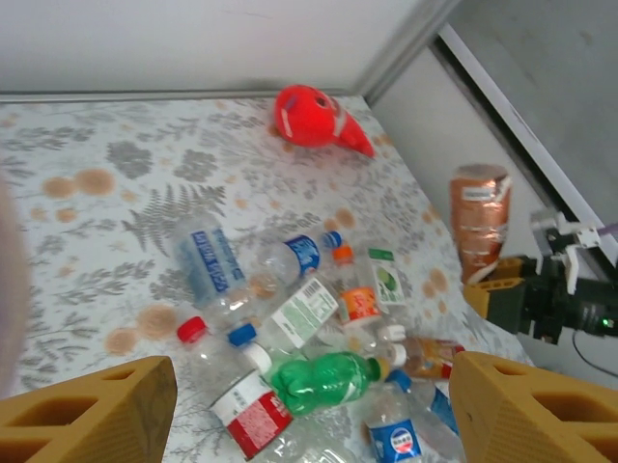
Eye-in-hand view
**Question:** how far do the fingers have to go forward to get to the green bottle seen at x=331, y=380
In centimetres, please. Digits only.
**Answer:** 25.8

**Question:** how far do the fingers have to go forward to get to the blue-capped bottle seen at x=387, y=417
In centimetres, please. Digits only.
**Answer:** 25.6

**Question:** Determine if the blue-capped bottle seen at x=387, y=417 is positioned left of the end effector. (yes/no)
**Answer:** No.

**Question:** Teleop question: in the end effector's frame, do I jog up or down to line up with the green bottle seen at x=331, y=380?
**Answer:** down

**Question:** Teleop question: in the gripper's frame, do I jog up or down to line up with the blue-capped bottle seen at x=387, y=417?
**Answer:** down

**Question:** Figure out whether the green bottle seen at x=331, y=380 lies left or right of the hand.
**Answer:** right

